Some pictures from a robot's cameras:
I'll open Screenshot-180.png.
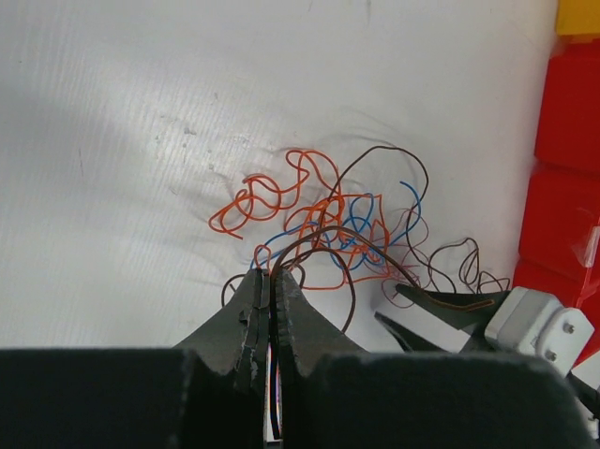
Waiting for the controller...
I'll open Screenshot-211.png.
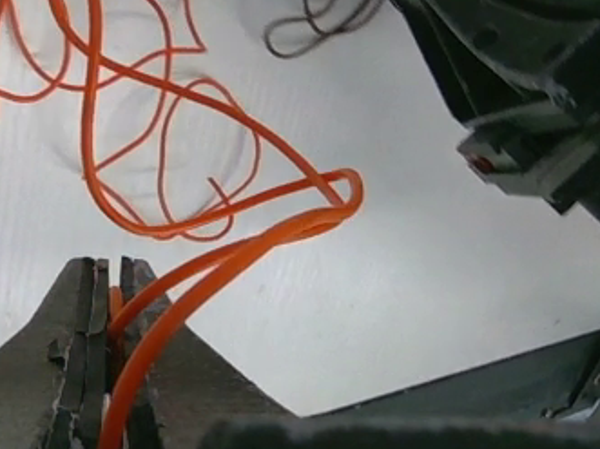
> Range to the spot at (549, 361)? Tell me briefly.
Close to 651 millimetres.
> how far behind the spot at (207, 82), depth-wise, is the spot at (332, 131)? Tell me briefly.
59 millimetres.
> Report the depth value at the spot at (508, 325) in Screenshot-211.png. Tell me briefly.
The camera is 570 millimetres from the spot at (508, 325) in Screenshot-211.png.
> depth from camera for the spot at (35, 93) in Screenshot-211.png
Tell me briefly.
249 millimetres.
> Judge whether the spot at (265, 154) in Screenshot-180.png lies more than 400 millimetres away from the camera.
No
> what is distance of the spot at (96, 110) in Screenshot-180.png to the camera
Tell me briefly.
Somewhere near 222 millimetres.
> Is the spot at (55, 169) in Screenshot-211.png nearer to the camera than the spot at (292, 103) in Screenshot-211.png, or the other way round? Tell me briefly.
I'd say the spot at (55, 169) in Screenshot-211.png.
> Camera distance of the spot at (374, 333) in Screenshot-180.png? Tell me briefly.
The camera is 412 millimetres from the spot at (374, 333) in Screenshot-180.png.
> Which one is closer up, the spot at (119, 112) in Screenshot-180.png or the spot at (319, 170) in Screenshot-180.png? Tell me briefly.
Should be the spot at (119, 112) in Screenshot-180.png.
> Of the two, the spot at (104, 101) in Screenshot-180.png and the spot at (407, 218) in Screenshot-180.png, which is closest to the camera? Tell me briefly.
That's the spot at (104, 101) in Screenshot-180.png.
